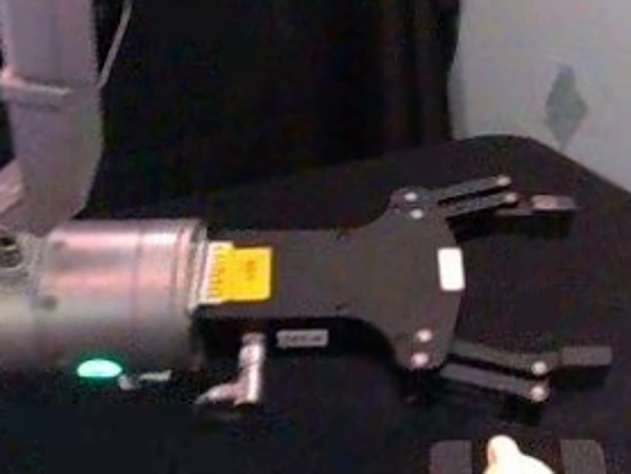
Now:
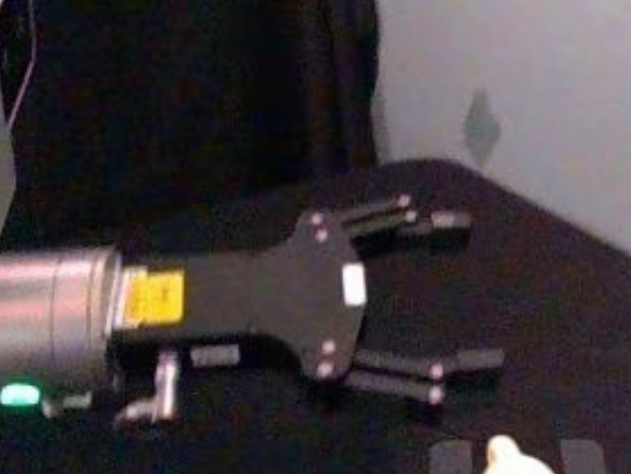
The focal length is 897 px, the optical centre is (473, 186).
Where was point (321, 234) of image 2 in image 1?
[415, 214]
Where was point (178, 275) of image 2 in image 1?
[265, 251]
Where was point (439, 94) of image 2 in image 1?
[521, 69]
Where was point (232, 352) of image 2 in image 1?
[320, 336]
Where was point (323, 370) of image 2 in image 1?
[418, 360]
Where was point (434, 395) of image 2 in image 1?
[537, 392]
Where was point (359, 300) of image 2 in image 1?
[456, 286]
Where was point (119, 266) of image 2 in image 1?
[204, 239]
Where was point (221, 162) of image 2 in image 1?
[297, 132]
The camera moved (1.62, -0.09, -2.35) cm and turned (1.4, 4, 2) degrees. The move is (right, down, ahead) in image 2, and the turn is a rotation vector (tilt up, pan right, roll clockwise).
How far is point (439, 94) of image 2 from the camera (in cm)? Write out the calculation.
Match in image 1: (521, 69)
Lens distortion: small
With the camera's turn undone = (521, 69) rotated by (-1.4, -4, -2) degrees = (455, 91)
Shift in x = 455 - 439 = 16 px
Pixels from centre = 455 - 473 = -18 px
Depth = (focal length * move right - pixels from centre * move ahead) / shift = (897 * 1.62 - (-18) * (-2.35)) / 16 = (1453.14 - 42.3) / 16 = 1410.84 / 16 = 88.2 cm
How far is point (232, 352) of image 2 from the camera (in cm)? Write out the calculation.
Match in image 1: (320, 336)
Lens distortion: small
With the camera's turn undone = (320, 336) rotated by (-1.4, -4, -2) degrees = (260, 367)
Shift in x = 260 - 232 = 28 px
Pixels from centre = 260 - 473 = -213 px
Depth = (focal length * move right - pixels from centre * move ahead) / shift = (897 * 1.62 - (-213) * (-2.35)) / 28 = (1453.14 - 500.55) / 28 = 952.59 / 28 = 34.0 cm
